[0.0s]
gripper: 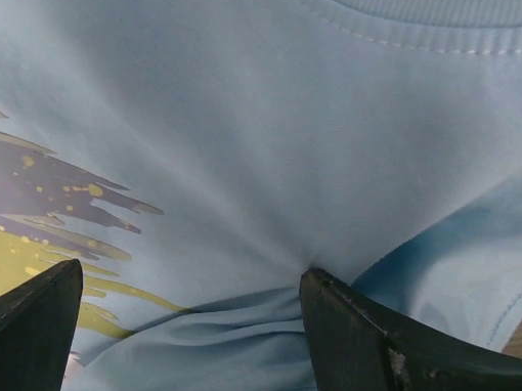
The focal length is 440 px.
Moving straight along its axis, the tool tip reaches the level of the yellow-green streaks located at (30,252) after 16 millimeters.
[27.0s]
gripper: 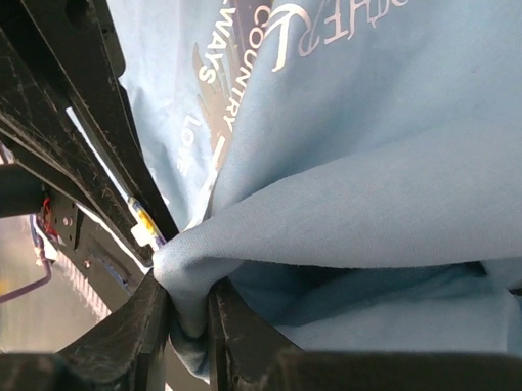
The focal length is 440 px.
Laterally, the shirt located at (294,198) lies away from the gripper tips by 27 millimeters right.
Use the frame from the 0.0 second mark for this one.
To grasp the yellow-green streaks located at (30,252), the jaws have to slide left.
